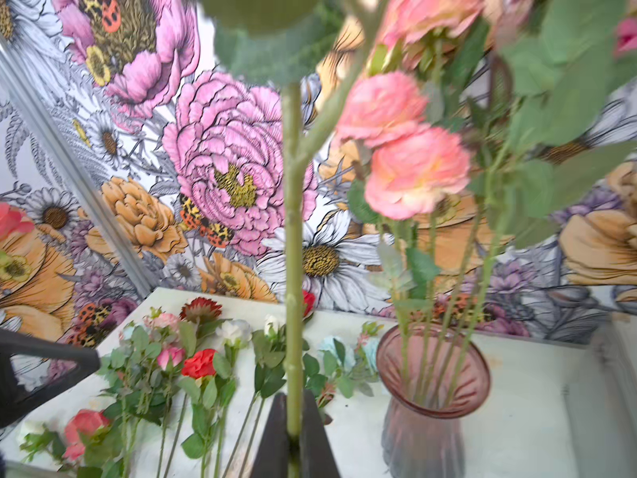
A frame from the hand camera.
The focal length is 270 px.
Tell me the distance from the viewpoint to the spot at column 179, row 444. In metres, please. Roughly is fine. 0.43
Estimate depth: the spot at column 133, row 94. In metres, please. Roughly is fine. 0.51
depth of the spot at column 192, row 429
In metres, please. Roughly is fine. 0.45
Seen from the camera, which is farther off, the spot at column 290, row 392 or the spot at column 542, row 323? spot at column 542, row 323
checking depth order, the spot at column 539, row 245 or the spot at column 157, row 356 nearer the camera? spot at column 539, row 245
